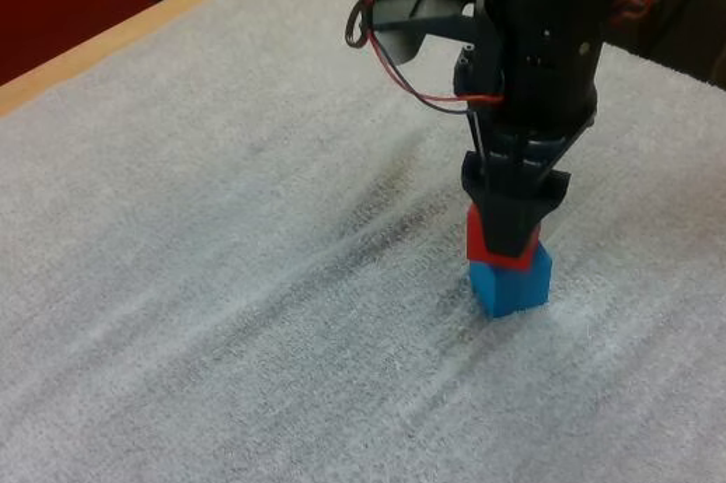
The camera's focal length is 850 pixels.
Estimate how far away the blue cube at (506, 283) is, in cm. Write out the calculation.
Actual size: about 5.0 cm
Opposite edges: (475, 293), (549, 271)
Size in pixels = sqrt((549 - 475)^2 + (293 - 271)^2) = 77 px
Depth = focal length * actual size / size in pixels = 850 * 5.0 / 77 = 55.2 cm
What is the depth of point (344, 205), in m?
0.595
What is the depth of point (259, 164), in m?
0.620
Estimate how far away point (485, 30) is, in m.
0.345
